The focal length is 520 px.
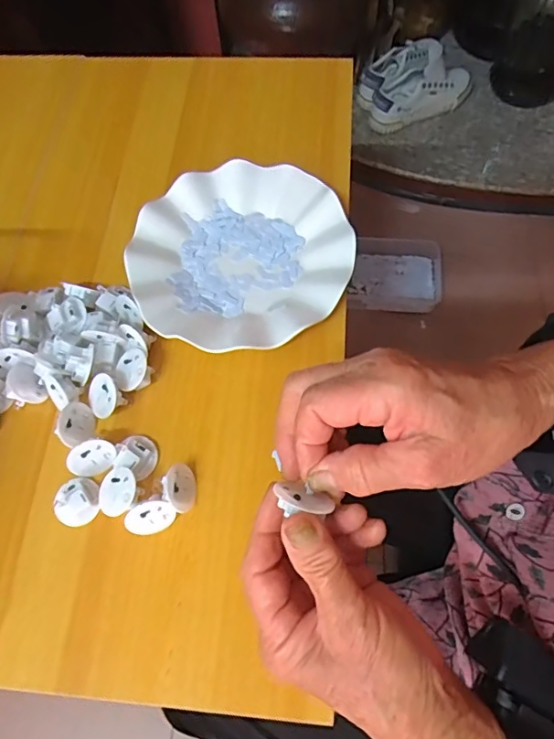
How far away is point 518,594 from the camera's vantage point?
1.137ft

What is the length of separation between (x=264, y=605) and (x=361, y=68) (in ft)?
3.91

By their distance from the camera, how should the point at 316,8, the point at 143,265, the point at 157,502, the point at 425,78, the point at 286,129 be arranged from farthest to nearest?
the point at 425,78 → the point at 316,8 → the point at 286,129 → the point at 143,265 → the point at 157,502

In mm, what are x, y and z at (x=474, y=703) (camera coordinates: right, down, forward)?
(101, 170, 262)

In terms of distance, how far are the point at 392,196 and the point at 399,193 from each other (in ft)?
0.05

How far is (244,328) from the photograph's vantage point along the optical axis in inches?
16.11

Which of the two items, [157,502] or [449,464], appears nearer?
[449,464]

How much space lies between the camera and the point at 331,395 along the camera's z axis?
0.25 meters

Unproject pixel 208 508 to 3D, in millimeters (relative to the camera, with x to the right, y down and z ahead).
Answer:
(-48, 98, 363)

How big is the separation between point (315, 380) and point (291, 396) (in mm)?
16

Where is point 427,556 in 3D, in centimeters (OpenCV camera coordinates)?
(14.5, 18.1, 49.9)

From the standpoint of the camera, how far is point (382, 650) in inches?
9.50

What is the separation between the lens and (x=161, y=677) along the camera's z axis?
1.049 feet

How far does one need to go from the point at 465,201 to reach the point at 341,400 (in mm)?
1016

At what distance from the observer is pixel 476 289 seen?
40.65 inches

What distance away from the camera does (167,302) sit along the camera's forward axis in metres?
0.42

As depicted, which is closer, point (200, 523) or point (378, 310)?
point (200, 523)

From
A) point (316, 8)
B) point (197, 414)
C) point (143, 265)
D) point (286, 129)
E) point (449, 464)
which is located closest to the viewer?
point (449, 464)

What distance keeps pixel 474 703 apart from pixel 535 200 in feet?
3.49

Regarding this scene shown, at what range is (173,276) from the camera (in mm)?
436

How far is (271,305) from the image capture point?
424 mm

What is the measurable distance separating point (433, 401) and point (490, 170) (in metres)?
1.02

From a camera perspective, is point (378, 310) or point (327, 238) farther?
point (378, 310)
